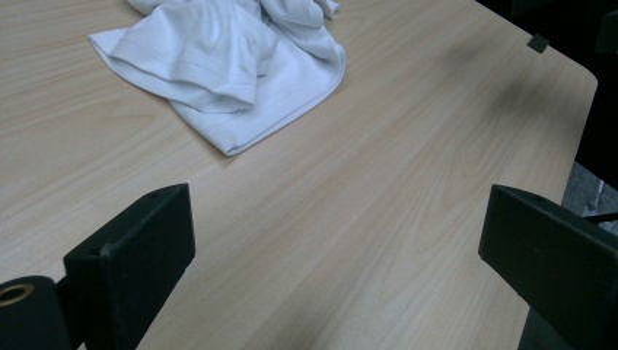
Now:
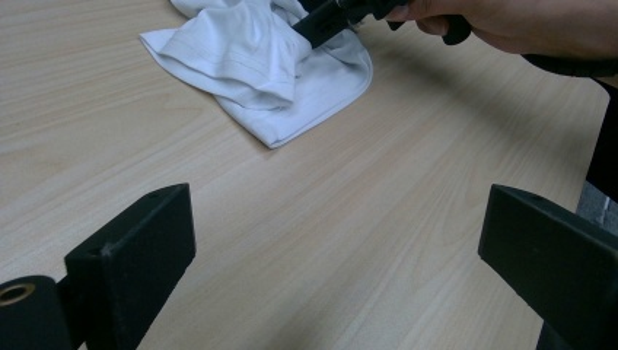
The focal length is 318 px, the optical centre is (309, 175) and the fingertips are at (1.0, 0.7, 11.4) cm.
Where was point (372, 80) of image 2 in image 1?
[343, 76]
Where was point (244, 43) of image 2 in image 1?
[199, 42]
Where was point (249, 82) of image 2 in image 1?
[206, 85]
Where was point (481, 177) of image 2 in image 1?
[460, 174]
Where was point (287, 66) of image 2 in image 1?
[248, 65]
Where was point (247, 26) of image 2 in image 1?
[203, 24]
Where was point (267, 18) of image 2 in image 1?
[228, 13]
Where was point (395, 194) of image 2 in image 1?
[365, 199]
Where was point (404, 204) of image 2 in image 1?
[375, 210]
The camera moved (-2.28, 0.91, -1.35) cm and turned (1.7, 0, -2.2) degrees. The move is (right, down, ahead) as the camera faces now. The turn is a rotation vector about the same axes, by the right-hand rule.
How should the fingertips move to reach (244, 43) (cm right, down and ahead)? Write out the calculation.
Same point in image 1: (199, 42)
Lens distortion: small
Corrected for the turn = (199, 42) rotated by (-1.7, 0, 2.2) degrees = (205, 49)
Shift in x = 205 - 244 = -39 px
Pixels from centre = 205 - 309 = -104 px
Depth = (focal length * move right - pixels from centre * move ahead) / shift = (318 * (-2.28) - (-104) * (-1.35)) / (-39) = (-725.04 - 140.4) / (-39) = -865.44 / (-39) = 22.2 cm
Right of the camera = (x - centre x) * depth / focal length = (244 - 309) * 22.2 / 318 = -4.5 cm
Down from the camera = (y - centre y) * depth / focal length = (43 - 175) * 22.2 / 318 = -9.2 cm
Offset = (right, down, depth) - fingertips = (-4.5, -9.2, 22.2) - (1.0, 0.7, 11.4) = (-5.5, -9.9, 10.8) cm
Between the fingers? no
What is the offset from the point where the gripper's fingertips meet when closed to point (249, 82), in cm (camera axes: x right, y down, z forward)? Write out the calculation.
Same point in image 1: (206, 85)
Lens distortion: small
Corrected for the turn = (206, 85) rotated by (-1.7, 0, 2.2) degrees = (210, 91)
Shift in x = 210 - 249 = -39 px
Pixels from centre = 210 - 309 = -99 px
Depth = (focal length * move right - pixels from centre * move ahead) / shift = (318 * (-2.28) - (-99) * (-1.35)) / (-39) = (-725.04 - 133.65) / (-39) = -858.69 / (-39) = 22.0 cm
Right of the camera = (x - centre x) * depth / focal length = (249 - 309) * 22.0 / 318 = -4.2 cm
Down from the camera = (y - centre y) * depth / focal length = (82 - 175) * 22.0 / 318 = -6.4 cm
Offset = (right, down, depth) - fingertips = (-4.2, -6.4, 22.0) - (1.0, 0.7, 11.4) = (-5.2, -7.1, 10.6) cm
Between the fingers? no
